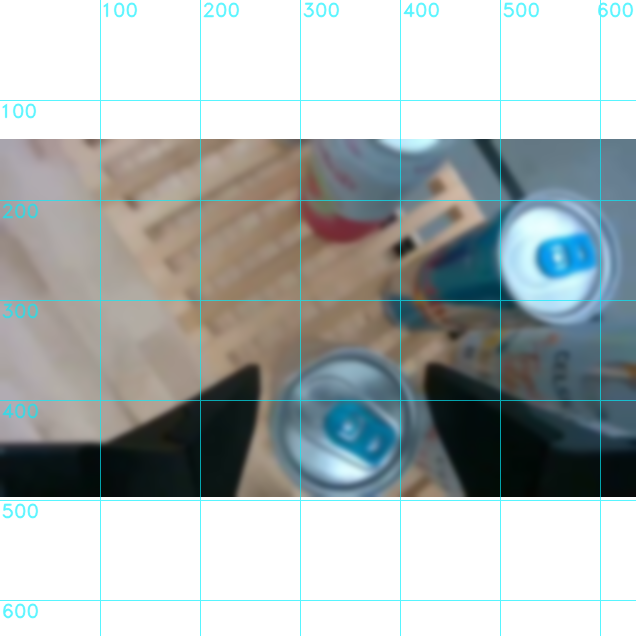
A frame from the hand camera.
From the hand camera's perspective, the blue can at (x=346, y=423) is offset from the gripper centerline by 0.012 meters down.
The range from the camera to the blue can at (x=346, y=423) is 0.102 meters.
